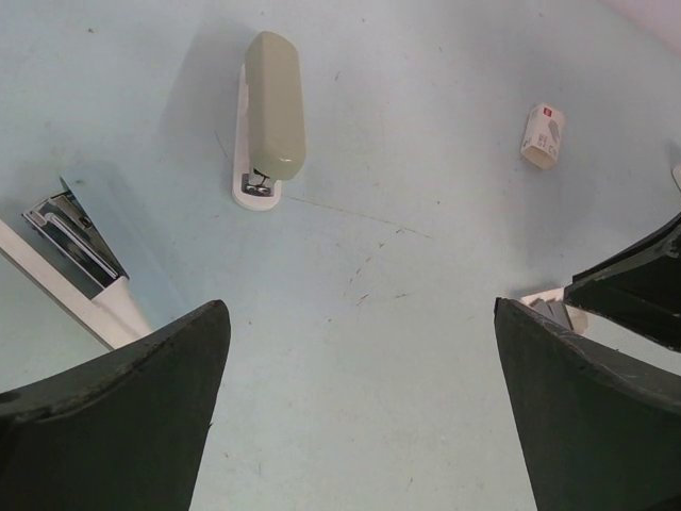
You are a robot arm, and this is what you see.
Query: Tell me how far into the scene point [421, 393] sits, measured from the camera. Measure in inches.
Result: About 11.8 in.
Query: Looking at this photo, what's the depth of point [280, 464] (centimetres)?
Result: About 25.4 cm.
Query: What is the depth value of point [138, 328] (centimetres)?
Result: About 22.1 cm.
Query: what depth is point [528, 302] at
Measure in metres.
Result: About 0.356 m.
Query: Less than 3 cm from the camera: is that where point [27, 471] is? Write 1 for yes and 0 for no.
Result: 0
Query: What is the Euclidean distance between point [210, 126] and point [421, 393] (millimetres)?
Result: About 221 mm.
